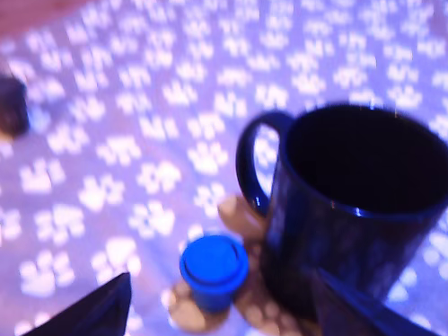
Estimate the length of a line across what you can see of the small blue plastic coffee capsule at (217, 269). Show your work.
Real size ≈ 3.5 cm
Edges: (189, 284), (247, 255)
Size in pixels = sqrt((247 - 189)^2 + (284 - 255)^2) = 65 px
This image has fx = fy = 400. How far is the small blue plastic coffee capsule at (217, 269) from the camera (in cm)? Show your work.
Depth = focal length * real size / size in pixels = 400 * 3.5 / 65 = 21.5 cm
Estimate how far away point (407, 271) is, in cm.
25.2
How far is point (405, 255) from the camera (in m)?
0.19
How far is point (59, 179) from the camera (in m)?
0.30
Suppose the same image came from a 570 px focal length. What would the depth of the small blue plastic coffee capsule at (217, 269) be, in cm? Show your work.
Depth = focal length * real size / size in pixels = 570 * 3.5 / 65 = 30.7 cm
